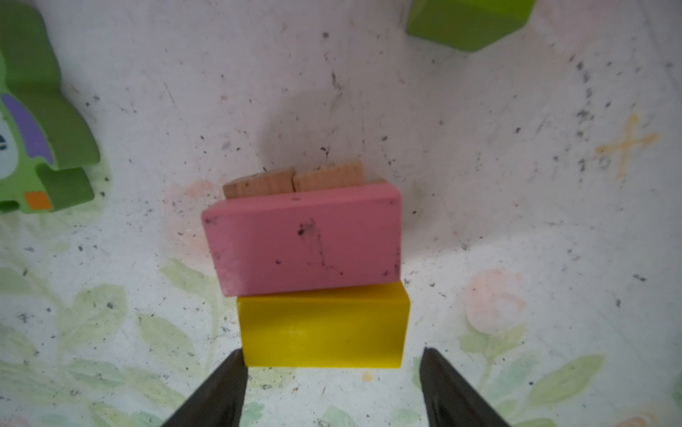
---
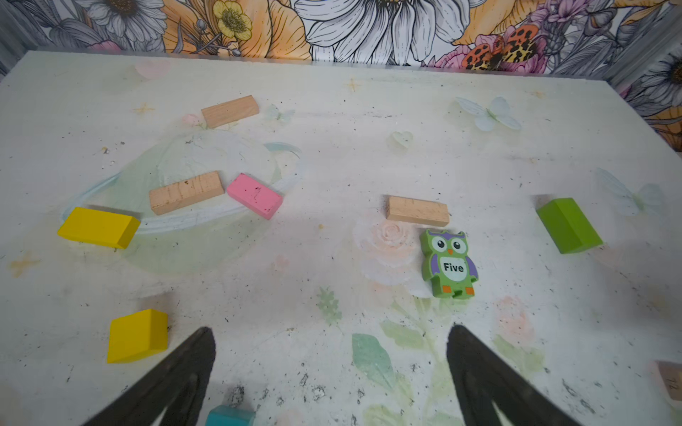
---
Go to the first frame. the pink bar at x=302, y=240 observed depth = 7.3 cm.
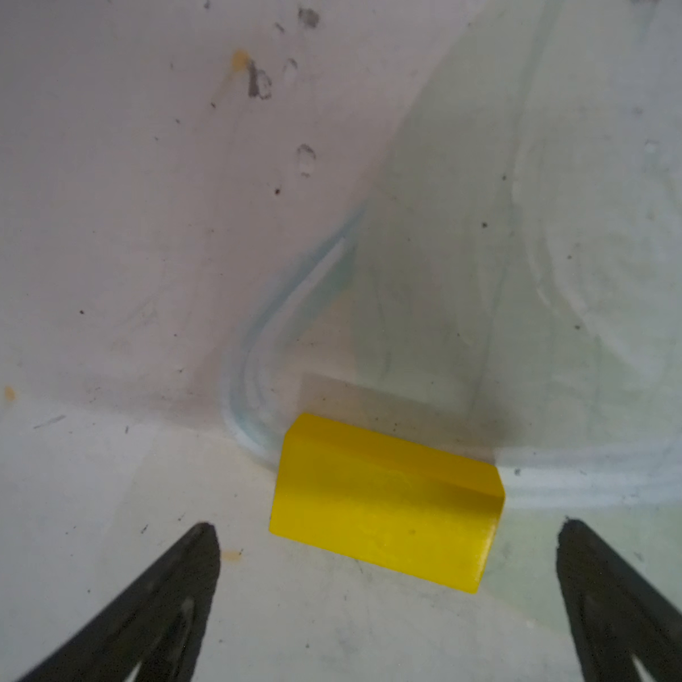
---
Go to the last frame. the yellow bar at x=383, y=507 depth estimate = 10.3 cm.
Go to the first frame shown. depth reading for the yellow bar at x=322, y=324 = 8.3 cm.
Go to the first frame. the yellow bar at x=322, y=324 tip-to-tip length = 5.9 cm.
